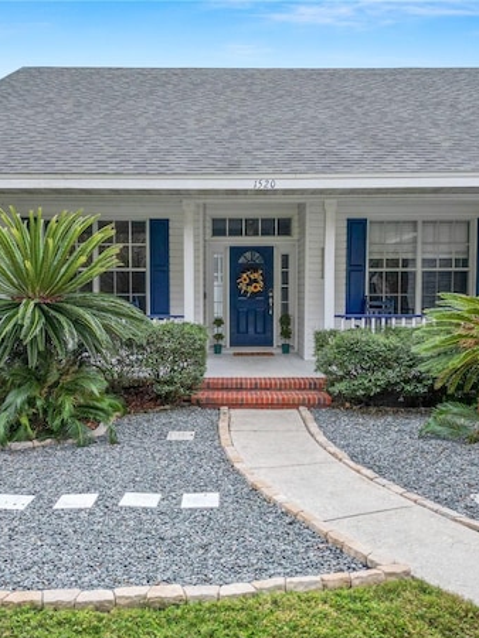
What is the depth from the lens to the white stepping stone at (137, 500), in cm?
428.1
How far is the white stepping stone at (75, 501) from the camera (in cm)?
425.4
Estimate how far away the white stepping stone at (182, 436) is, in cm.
608.6
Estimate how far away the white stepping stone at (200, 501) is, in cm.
424.2
